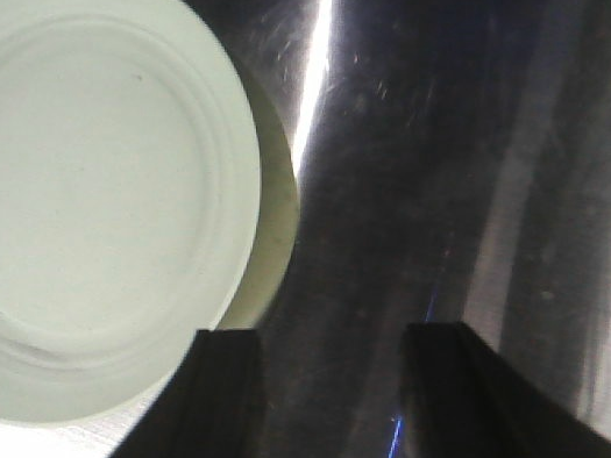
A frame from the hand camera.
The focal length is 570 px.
(1) i need the depth for the plate near x=93, y=181
A rough figure will do.
Solution: 29 centimeters
